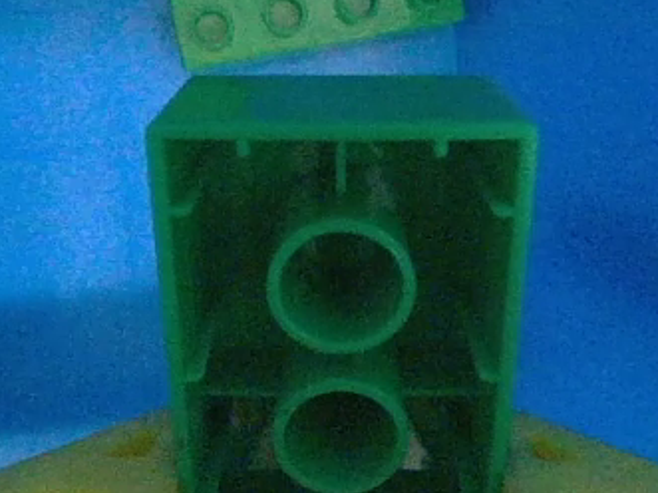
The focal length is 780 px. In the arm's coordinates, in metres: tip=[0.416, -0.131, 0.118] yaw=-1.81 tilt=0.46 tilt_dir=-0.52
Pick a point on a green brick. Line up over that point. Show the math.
Green brick: at (340, 352)
Where the gripper would land: (340, 454)
Gap right in the image: about -0.002 m
Gap up in the image: about 0.018 m
Image right, in the arm's axes = (cos(yaw), sin(yaw)) = (cos(-1.81), sin(-1.81)) = (-0.237, -0.972)
Image up, in the arm's axes = (-sin(yaw), cos(yaw)) = (0.972, -0.237)
Move = gap right * image right + gap up * image up = -0.002 * (-0.237, -0.972) + 0.018 * (0.972, -0.237) = (0.018, -0.002) m
New position = tip + move = (0.416, -0.131) + (0.018, -0.002) = (0.434, -0.133) m
Length of the move = sqrt(0.018^2 + (-0.002)^2) = 0.018 m
Lined up already (within 0.02 m)? 0.018 < 0.02, so yes
